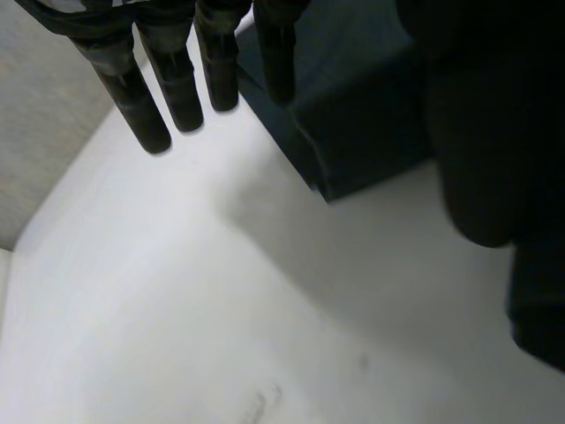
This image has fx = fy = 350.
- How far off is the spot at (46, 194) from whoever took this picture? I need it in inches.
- around 23.0 in
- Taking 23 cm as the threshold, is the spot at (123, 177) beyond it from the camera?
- yes
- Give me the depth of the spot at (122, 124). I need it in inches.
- around 20.3 in
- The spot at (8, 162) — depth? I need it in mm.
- around 540 mm
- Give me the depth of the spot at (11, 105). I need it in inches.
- around 20.2 in
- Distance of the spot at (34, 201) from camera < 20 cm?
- no
